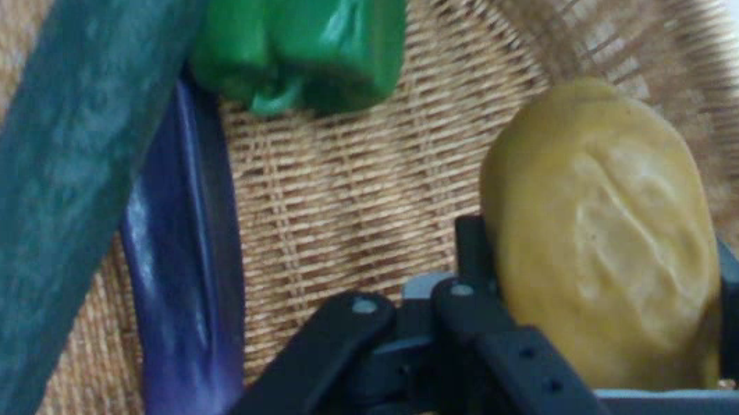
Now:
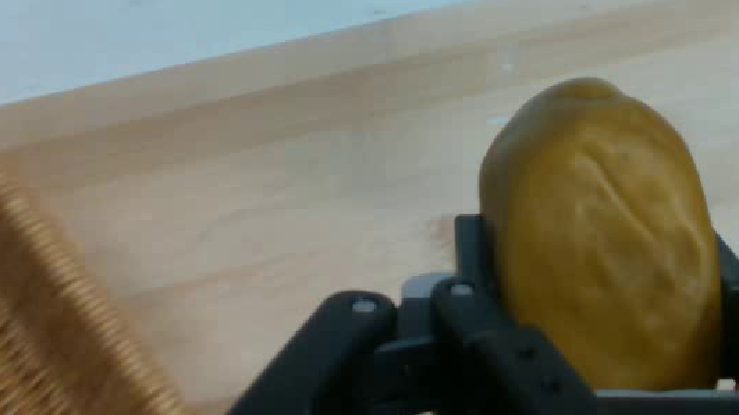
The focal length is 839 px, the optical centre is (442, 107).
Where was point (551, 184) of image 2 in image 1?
moved
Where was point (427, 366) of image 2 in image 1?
moved
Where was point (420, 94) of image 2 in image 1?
out of view
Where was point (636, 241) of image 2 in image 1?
moved
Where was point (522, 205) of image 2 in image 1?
moved
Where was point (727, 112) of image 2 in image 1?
out of view
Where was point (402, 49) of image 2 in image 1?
out of view
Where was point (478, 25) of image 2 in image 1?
out of view
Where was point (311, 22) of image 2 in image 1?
out of view
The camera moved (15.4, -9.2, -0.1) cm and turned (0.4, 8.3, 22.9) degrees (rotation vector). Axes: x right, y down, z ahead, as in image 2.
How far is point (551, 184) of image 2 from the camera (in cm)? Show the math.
Same point in image 1: it moved, so can't triangulate
Estimated depth ≈ 14.3 cm
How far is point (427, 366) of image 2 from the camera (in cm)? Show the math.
Same point in image 1: it moved, so can't triangulate
Estimated depth ≈ 13.0 cm
